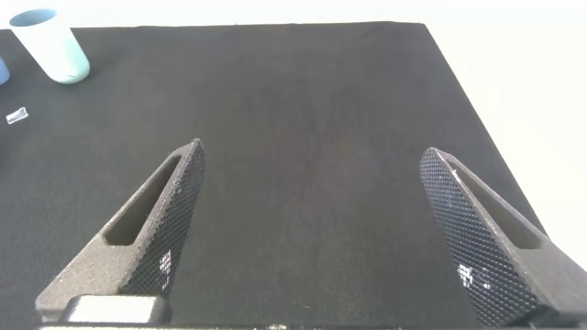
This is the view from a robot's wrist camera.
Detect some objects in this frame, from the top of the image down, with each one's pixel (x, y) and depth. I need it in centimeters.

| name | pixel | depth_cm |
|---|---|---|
| light blue cup | [44, 33] | 43.9 |
| small white plastic scrap | [21, 114] | 46.3 |

